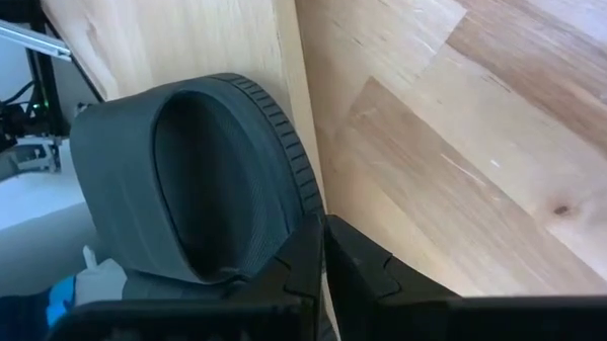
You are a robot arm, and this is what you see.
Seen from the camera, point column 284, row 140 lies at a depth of 115 millimeters.
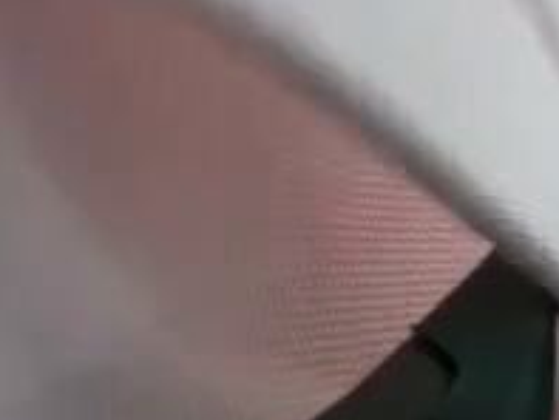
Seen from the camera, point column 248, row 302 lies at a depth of 153 millimeters.
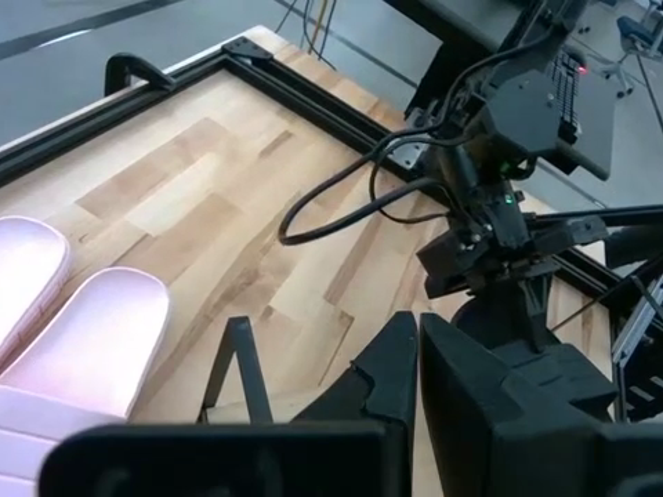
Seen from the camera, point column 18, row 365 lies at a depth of 348 millimeters.
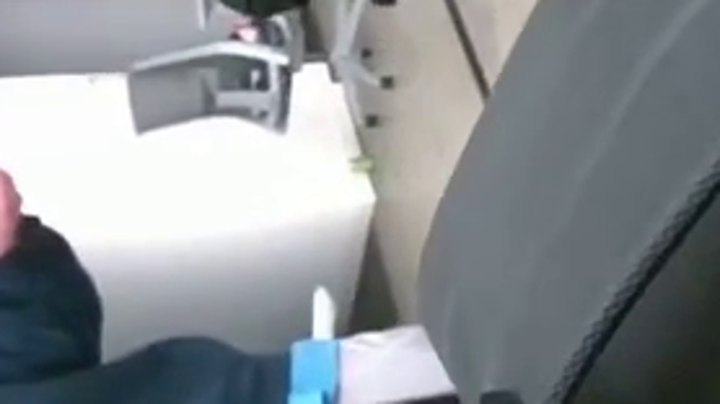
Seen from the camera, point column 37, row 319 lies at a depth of 808 millimeters.
